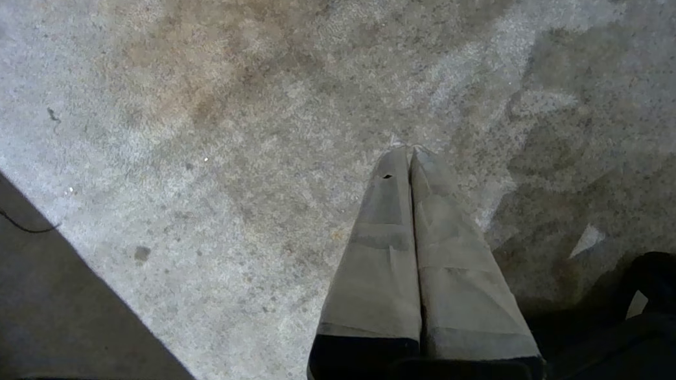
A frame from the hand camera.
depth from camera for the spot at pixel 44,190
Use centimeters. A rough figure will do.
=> 54 cm.
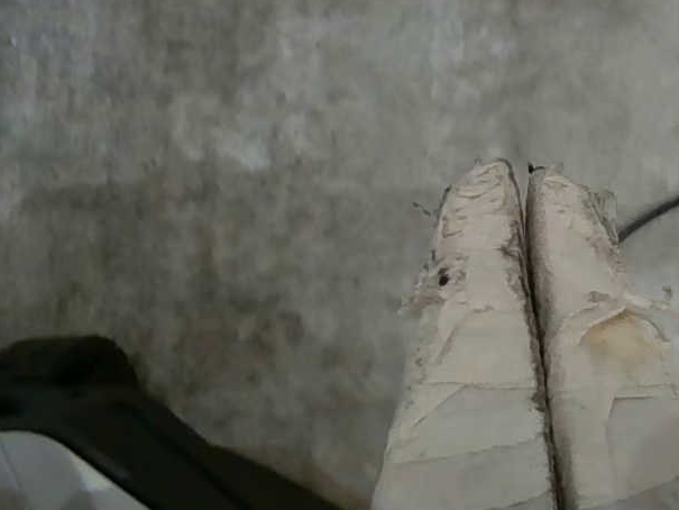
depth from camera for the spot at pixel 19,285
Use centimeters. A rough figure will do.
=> 63 cm.
